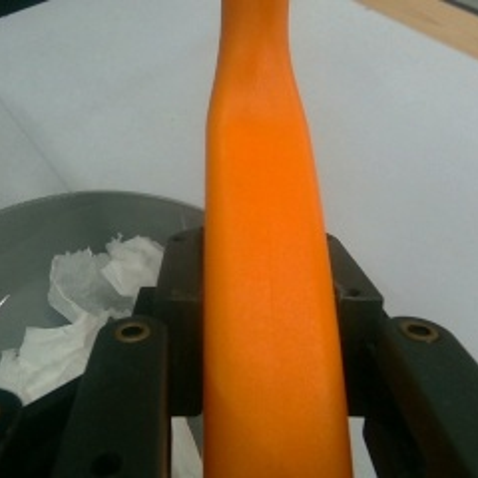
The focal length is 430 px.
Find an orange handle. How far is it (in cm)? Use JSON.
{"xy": [277, 433], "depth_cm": 6.5}
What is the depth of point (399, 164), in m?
0.26
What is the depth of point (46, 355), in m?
0.19
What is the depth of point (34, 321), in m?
0.20
